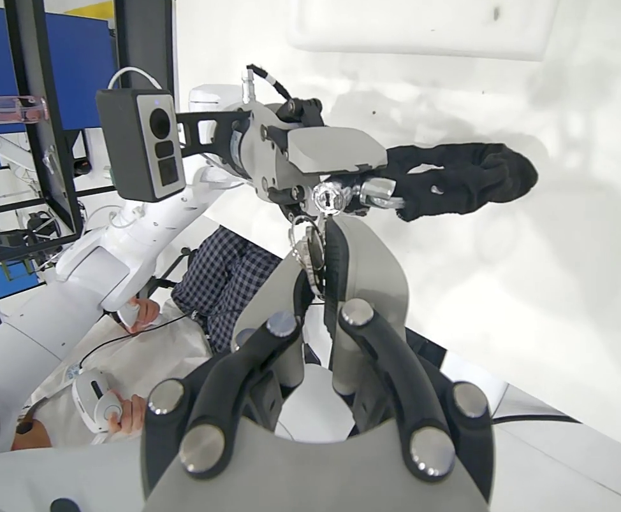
camera range to point (617, 122) (mm) ... 239
which farther point (130, 502) vs point (338, 118) ... point (338, 118)
point (75, 232) z distance from camera (mm) ... 982
distance between point (617, 122) and point (130, 502) (mm) ... 558
estimated 3D distance, point (338, 191) to point (595, 31) (mm) ... 304
point (203, 268) distance from viewpoint (mm) ... 916
point (595, 31) camera range (mm) ... 225
